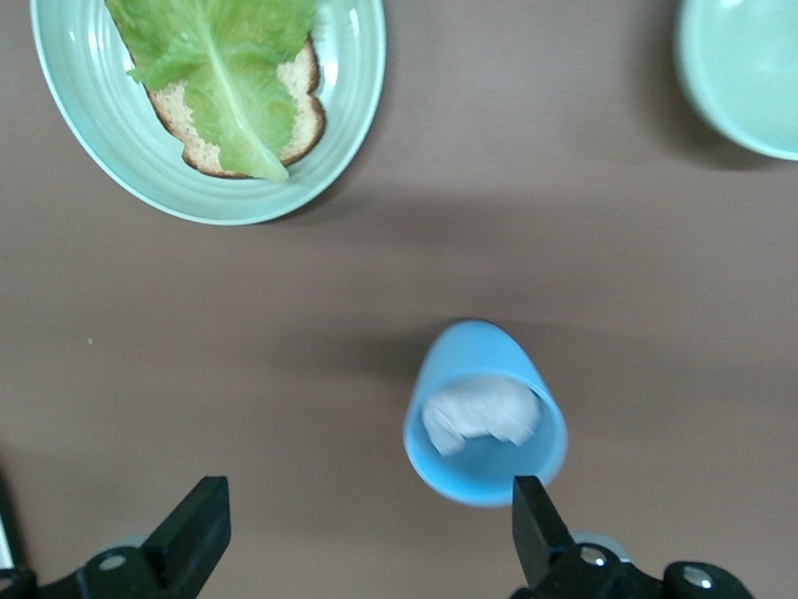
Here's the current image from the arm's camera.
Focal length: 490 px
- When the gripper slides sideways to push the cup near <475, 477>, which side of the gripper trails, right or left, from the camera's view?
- left
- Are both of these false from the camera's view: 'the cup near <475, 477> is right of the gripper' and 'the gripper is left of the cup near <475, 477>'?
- no
